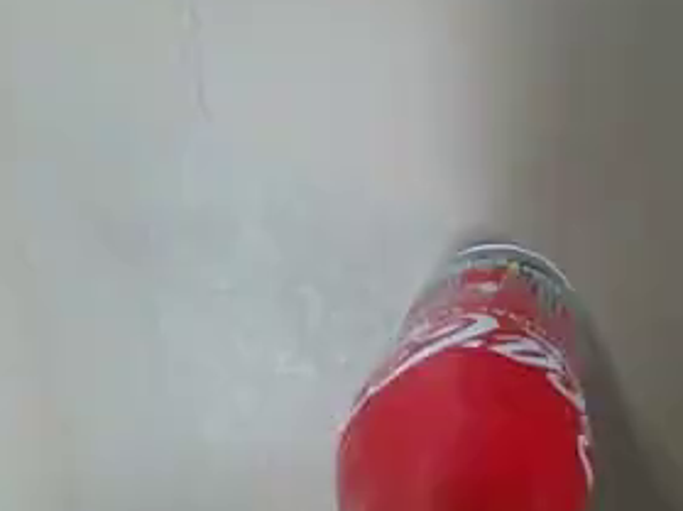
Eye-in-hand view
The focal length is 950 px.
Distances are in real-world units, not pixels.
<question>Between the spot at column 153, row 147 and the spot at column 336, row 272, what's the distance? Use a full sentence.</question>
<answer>The spot at column 153, row 147 and the spot at column 336, row 272 are 2.7in apart.</answer>
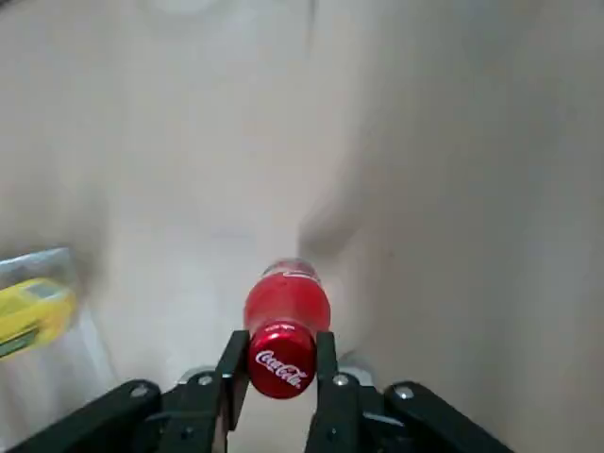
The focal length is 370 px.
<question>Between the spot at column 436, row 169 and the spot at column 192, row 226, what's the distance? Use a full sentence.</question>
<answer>The spot at column 436, row 169 and the spot at column 192, row 226 are 10.3in apart.</answer>
